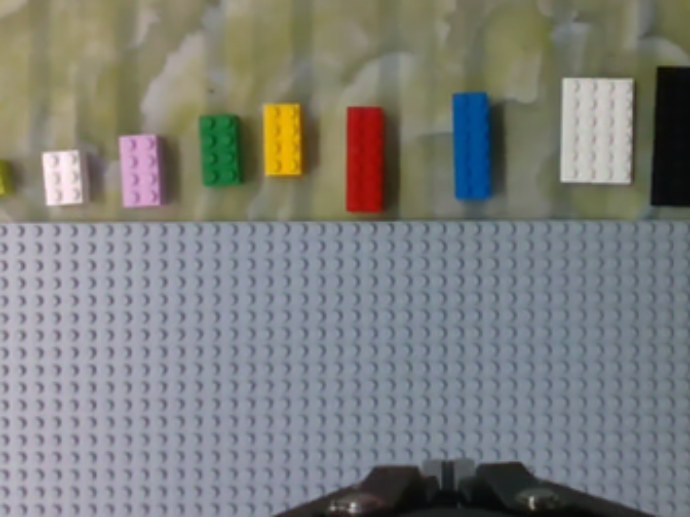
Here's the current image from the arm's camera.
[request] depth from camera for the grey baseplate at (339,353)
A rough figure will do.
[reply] ~43 cm
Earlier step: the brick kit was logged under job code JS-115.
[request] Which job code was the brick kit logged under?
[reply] JS-115
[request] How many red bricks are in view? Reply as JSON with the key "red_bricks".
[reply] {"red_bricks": 1}
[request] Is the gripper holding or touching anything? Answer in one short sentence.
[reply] The gripper doesn't appear to be holding anything.
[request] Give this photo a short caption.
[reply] Row of toy bricks beside a studded baseplate
